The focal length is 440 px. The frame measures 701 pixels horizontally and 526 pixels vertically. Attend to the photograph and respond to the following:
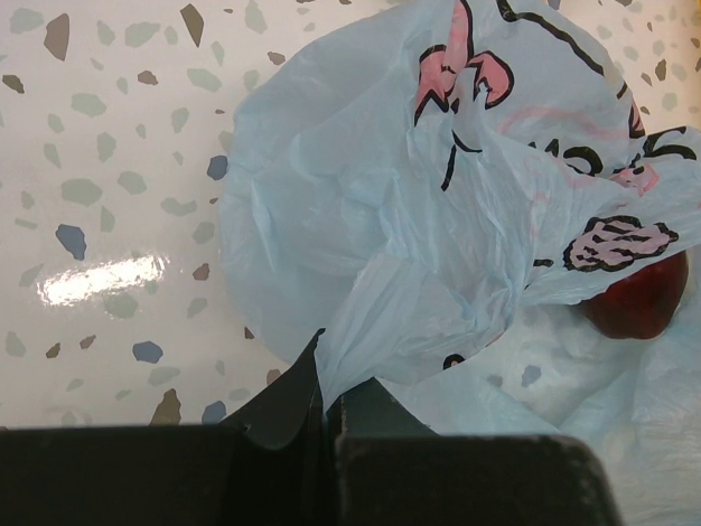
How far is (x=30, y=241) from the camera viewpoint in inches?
9.26

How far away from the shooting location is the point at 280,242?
174mm

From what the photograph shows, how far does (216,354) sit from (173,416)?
4.1 cm

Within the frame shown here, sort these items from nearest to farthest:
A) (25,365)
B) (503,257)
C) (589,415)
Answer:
(503,257) → (25,365) → (589,415)

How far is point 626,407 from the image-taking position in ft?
0.918

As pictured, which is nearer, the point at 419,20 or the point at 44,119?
the point at 419,20

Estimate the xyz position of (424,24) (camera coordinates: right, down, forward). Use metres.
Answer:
(0.025, -0.081, 0.147)

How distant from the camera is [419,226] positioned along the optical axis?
0.139m

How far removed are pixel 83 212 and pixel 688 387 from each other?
1.205ft

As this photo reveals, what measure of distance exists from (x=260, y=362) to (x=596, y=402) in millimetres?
229

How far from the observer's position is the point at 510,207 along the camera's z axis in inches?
5.11

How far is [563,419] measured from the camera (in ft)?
0.989

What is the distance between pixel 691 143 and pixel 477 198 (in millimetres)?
149

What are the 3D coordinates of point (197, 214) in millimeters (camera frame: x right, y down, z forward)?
(-90, -29, 258)

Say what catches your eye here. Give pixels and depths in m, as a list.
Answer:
- apple (637, 303): 0.256 m

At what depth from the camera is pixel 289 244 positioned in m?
0.172

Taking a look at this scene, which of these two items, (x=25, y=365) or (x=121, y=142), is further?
(x=121, y=142)

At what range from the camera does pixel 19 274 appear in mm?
232
